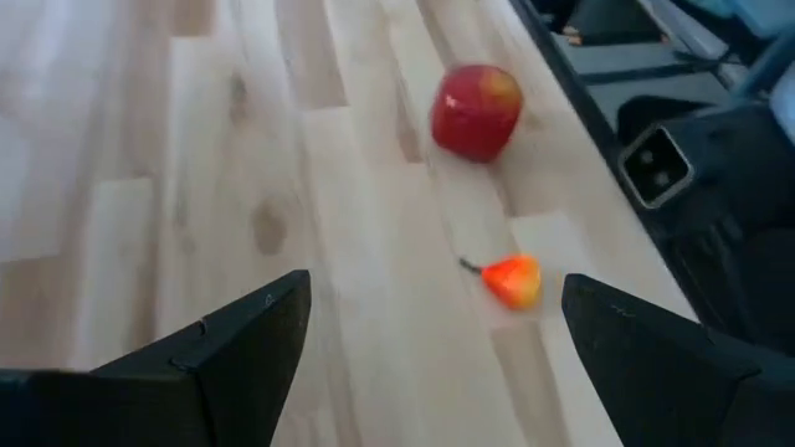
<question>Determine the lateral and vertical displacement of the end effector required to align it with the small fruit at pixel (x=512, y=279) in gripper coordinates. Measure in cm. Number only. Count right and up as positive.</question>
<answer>(5.3, -5.1)</answer>
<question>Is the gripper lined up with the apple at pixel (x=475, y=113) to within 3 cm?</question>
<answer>no</answer>
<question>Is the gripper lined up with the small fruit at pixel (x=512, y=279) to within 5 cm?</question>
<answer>no</answer>
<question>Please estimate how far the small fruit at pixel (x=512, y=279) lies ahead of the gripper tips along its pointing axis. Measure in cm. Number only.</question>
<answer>10.9</answer>
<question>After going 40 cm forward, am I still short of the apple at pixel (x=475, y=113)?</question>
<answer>no</answer>
